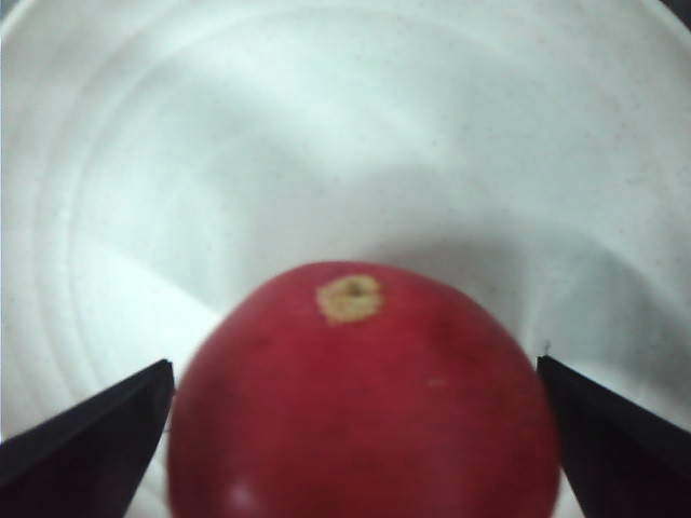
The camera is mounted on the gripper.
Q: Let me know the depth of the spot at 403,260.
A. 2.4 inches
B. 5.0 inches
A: B
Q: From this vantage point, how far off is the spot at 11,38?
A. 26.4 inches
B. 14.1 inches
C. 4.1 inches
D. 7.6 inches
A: C
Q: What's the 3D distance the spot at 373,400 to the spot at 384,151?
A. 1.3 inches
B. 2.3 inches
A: B
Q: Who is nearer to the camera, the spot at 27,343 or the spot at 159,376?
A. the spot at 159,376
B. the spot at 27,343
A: A
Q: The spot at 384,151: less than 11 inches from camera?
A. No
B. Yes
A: B
